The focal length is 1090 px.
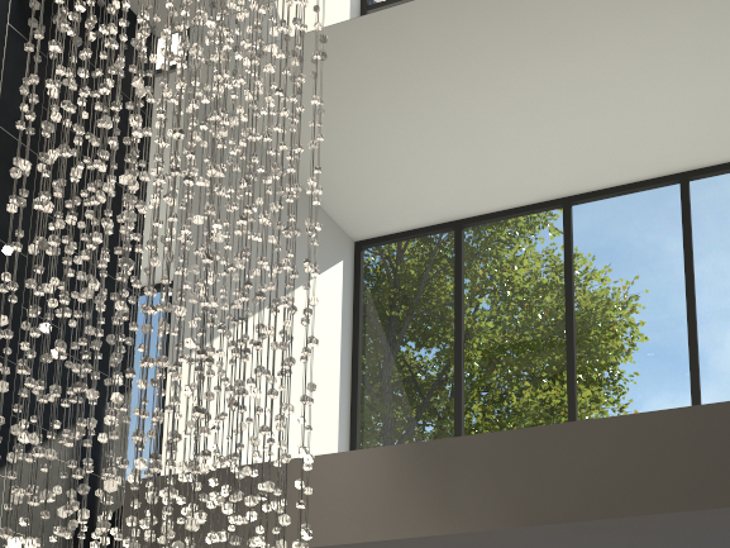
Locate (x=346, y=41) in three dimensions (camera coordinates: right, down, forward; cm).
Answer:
(-10, -134, 707)

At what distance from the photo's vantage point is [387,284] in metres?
8.89

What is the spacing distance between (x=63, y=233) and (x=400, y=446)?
6.66 ft

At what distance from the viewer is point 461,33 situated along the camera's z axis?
697 cm

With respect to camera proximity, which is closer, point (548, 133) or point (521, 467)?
point (521, 467)

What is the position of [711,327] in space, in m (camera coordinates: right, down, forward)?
(2.38, 0.35, 7.53)

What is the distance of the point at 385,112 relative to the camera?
766 cm

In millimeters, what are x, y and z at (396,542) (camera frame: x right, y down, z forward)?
(153, 1329, 5379)

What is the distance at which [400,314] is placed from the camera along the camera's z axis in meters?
8.72

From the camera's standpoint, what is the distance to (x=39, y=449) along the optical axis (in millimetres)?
3752

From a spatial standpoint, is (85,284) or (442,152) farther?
(442,152)

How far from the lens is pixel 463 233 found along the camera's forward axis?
8.77 metres

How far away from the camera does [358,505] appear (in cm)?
550

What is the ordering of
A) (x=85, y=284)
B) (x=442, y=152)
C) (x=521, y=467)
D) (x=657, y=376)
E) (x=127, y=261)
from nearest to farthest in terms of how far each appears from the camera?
(x=127, y=261)
(x=521, y=467)
(x=85, y=284)
(x=657, y=376)
(x=442, y=152)

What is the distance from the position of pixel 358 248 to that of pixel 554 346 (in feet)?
6.39

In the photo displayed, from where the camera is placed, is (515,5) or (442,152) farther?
(442,152)

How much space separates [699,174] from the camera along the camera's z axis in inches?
317

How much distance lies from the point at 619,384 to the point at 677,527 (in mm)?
2704

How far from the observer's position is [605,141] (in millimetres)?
7841

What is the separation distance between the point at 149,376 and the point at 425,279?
3.05 meters

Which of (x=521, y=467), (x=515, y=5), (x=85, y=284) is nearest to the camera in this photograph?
(x=521, y=467)

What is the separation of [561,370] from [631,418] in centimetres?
284

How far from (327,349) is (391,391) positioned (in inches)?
23.3
